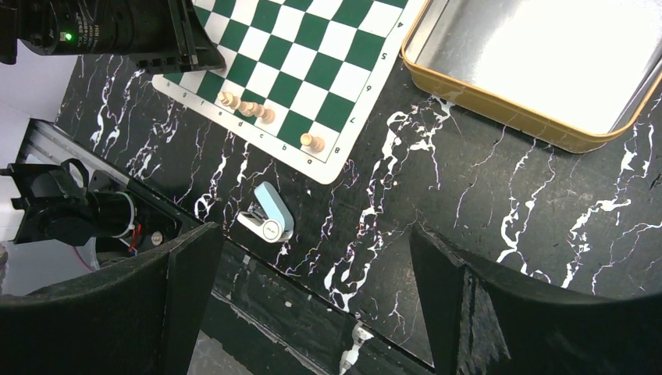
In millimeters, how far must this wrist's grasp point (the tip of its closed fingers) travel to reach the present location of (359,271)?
219

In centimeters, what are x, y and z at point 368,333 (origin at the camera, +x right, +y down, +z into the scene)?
(3.7, 14.7, 34.8)

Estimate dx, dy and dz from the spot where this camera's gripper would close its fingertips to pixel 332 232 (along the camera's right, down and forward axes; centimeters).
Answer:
(0.8, 2.8, 22.1)

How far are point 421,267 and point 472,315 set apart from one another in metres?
0.047

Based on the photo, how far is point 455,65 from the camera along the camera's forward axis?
1.083ft

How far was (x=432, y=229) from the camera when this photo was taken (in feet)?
1.084

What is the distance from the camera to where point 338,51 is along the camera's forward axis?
382 mm

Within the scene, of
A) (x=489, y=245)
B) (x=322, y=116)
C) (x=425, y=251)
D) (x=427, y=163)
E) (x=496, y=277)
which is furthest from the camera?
(x=322, y=116)

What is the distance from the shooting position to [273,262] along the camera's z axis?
396mm

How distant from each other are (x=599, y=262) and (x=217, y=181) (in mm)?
409

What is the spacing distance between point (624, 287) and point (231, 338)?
1.307 feet

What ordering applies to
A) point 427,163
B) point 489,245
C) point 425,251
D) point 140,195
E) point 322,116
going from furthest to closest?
point 140,195
point 322,116
point 427,163
point 489,245
point 425,251

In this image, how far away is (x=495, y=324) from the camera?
0.075m

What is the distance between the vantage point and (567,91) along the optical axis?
29.2cm

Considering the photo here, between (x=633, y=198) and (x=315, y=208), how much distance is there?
28.4 cm

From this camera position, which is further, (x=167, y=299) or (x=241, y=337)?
(x=241, y=337)

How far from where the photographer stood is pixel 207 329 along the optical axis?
42.6cm

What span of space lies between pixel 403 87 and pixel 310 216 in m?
0.170

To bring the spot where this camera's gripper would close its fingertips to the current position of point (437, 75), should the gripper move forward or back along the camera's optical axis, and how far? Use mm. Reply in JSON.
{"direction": "forward", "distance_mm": 140}

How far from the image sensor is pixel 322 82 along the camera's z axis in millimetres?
387

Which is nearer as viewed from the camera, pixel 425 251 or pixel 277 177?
pixel 425 251

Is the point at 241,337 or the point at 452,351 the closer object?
the point at 452,351

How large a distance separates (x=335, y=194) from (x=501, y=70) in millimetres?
202

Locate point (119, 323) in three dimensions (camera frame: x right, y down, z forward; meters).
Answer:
(-0.049, 0.030, 0.077)

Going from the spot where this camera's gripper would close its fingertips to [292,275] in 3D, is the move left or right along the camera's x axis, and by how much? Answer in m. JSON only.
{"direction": "left", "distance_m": 0.037}

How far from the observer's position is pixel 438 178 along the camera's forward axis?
0.331 metres

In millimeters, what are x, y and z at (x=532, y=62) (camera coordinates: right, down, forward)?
(183, -116, 304)
